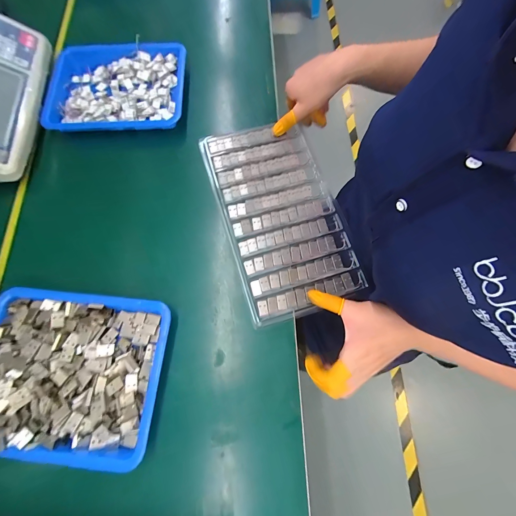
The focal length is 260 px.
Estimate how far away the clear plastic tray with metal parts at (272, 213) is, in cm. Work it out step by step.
Edges: (254, 127), (312, 313)
Real size: about 27.4 cm
Size in pixels = sqrt((312 - 254)^2 + (313 - 127)^2) = 195 px
Distance from the camera = focal length * real size / size in pixels = 260 * 27.4 / 195 = 36.5 cm
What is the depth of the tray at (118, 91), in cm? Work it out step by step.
Edges: (47, 89), (183, 87)
Real size: about 22.2 cm
Size in pixels = sqrt((183 - 47)^2 + (89 - 87)^2) = 136 px
Distance from the camera = focal length * real size / size in pixels = 260 * 22.2 / 136 = 42.4 cm
